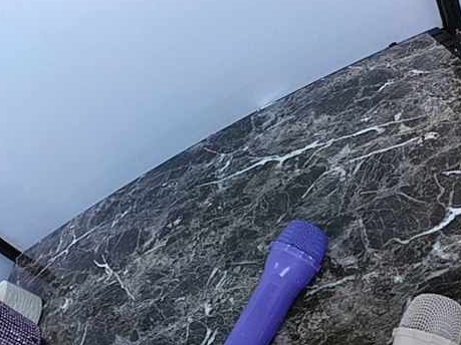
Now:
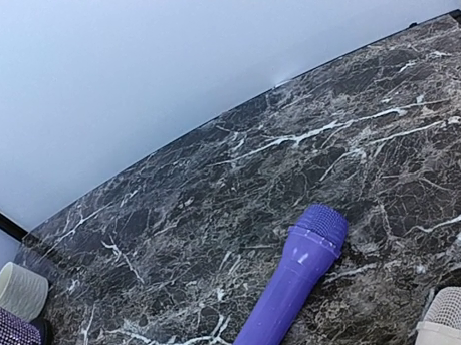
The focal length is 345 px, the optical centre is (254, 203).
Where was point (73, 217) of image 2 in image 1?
[66, 237]
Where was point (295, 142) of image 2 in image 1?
[279, 162]
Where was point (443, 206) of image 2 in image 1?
[419, 218]
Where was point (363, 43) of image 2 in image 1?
[344, 64]
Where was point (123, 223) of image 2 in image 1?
[114, 242]
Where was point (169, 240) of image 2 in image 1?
[158, 258]
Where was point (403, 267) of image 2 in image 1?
[381, 278]
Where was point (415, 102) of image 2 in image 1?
[393, 120]
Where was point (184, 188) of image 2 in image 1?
[173, 208]
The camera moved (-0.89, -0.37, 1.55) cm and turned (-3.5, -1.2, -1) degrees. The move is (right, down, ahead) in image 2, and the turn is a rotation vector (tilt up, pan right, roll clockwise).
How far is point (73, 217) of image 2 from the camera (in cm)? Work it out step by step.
In image 1: (66, 237)
Lens distortion: too large to triangulate
Depth ≈ 67.0 cm
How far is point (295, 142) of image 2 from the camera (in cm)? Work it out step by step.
In image 1: (279, 162)
Lens distortion: small
Without the rotation = (279, 162) rotated by (3.5, 1.2, 1) degrees = (287, 141)
Parallax in x = 287 - 295 = -8 px, too small to triangulate
Depth ≈ 41.9 cm
